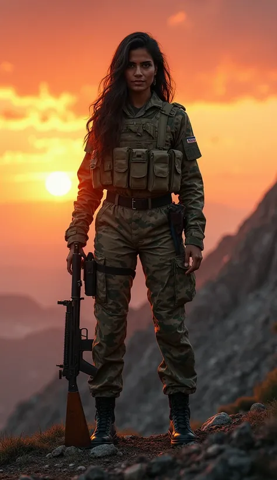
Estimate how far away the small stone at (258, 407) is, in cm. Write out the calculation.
Endpoints: (250, 408), (265, 407)
Actual span ~ 14.9 cm
Span in pixels = sqrt((265 - 250)**2 + (408 - 407)**2) = 15 px
Focal length ~ 690 px
Depth = focal length * actual span / span in pixels = 690 * 14.9 / 15 = 685.4 cm
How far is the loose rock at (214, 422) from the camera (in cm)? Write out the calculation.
Endpoints: (201, 427), (231, 418)
Actual span ~ 29.3 cm
Span in pixels = sqrt((231 - 201)**2 + (427 - 418)**2) = 31 px
Depth = focal length * actual span / span in pixels = 690 * 29.3 / 31 = 652.2 cm
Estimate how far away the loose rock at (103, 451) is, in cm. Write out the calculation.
Endpoints: (89, 454), (117, 449)
Actual span ~ 22.9 cm
Span in pixels = sqrt((117 - 89)**2 + (454 - 449)**2) = 28 px
Depth = focal length * actual span / span in pixels = 690 * 22.9 / 28 = 564.3 cm
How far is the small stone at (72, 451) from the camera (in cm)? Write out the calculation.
Endpoints: (64, 452), (81, 450)
Actual span ~ 14.4 cm
Span in pixels = sqrt((81 - 64)**2 + (452 - 450)**2) = 17 px
Depth = focal length * actual span / span in pixels = 690 * 14.4 / 17 = 584.5 cm
